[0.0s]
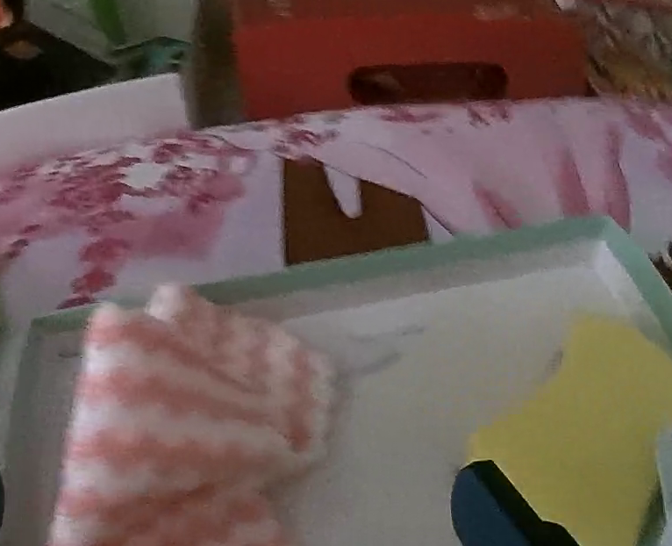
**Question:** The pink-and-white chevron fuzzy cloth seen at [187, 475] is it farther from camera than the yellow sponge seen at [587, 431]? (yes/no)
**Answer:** No

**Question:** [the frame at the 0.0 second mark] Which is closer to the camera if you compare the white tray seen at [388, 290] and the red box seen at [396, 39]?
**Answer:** white tray

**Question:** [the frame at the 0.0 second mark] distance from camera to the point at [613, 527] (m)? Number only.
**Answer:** 0.148

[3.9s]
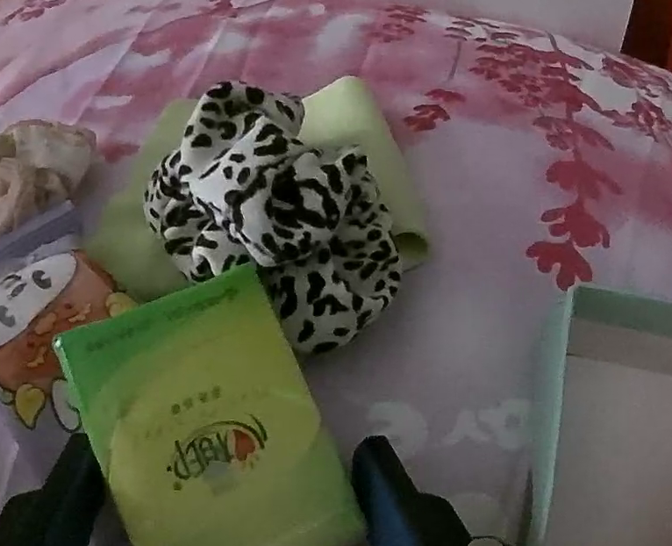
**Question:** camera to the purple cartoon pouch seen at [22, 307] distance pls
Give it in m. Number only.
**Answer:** 0.116

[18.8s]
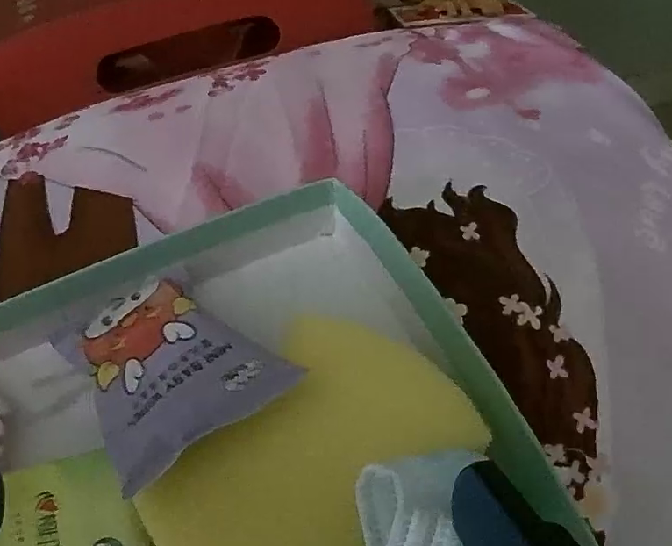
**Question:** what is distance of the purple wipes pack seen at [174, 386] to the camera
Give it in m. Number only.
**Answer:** 0.153

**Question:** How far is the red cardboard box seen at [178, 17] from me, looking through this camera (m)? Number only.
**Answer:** 0.379

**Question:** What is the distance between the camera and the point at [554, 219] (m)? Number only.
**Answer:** 0.249

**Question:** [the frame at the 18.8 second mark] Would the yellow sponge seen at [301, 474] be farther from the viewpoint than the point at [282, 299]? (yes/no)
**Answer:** No

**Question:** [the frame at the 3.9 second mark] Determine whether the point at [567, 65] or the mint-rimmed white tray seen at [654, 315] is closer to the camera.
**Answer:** mint-rimmed white tray seen at [654, 315]

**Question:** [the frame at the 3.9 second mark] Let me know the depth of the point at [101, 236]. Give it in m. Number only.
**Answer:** 0.165

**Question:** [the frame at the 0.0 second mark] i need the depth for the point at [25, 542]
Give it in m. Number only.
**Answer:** 0.162

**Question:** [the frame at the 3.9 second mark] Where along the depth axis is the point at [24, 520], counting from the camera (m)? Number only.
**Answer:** 0.073

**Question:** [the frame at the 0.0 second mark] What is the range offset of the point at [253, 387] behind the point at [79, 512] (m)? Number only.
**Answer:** 0.070

